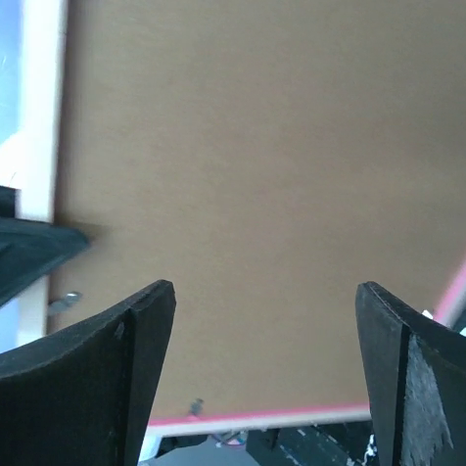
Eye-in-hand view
- the brown backing board at pixel 300,136 sideways distance from gripper (cm): right by 2
- depth to the brown backing board at pixel 300,136 (cm): 24
